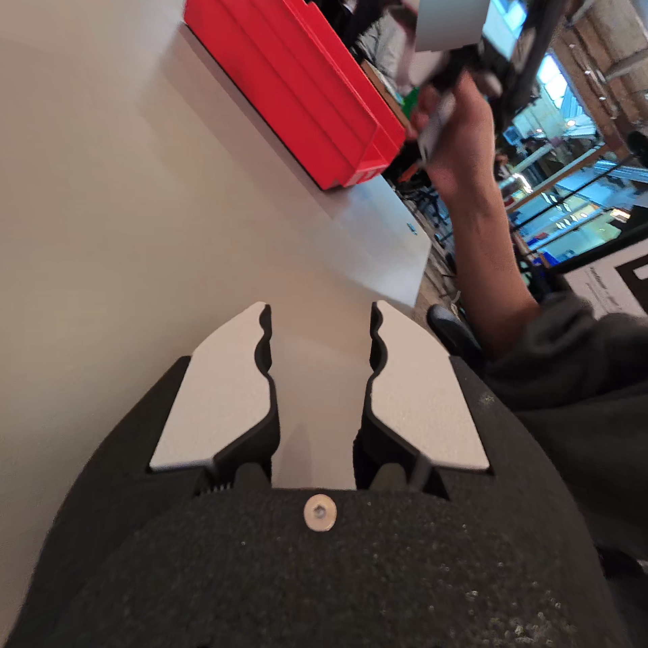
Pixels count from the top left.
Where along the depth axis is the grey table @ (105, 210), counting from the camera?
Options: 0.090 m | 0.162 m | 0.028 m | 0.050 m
0.162 m

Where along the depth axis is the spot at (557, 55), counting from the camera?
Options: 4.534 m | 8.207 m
4.534 m

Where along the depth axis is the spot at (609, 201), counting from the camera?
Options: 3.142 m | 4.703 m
4.703 m

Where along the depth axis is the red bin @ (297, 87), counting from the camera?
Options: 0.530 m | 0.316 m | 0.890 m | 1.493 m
0.316 m

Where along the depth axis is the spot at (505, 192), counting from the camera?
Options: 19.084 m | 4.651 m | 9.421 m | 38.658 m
4.651 m

